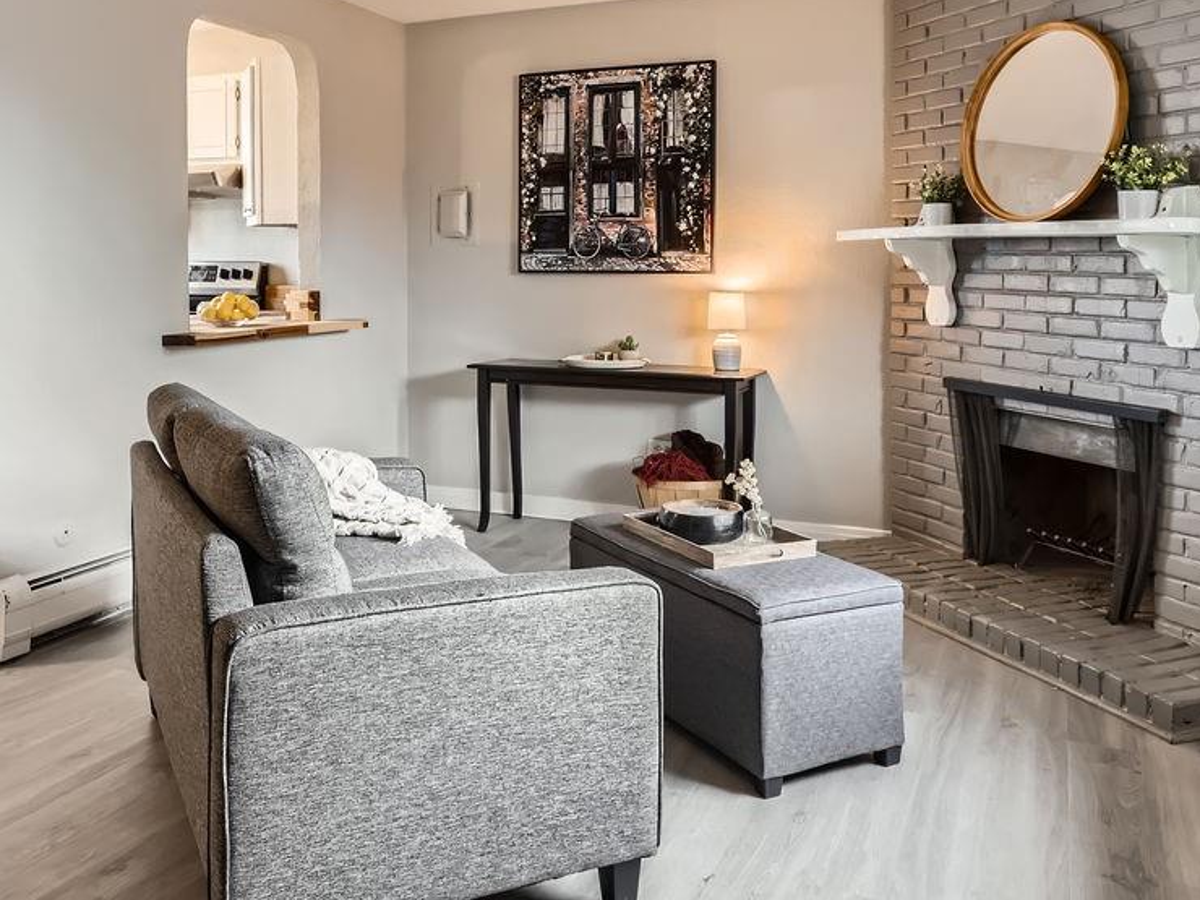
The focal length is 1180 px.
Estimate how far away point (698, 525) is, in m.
3.137
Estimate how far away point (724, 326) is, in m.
5.051
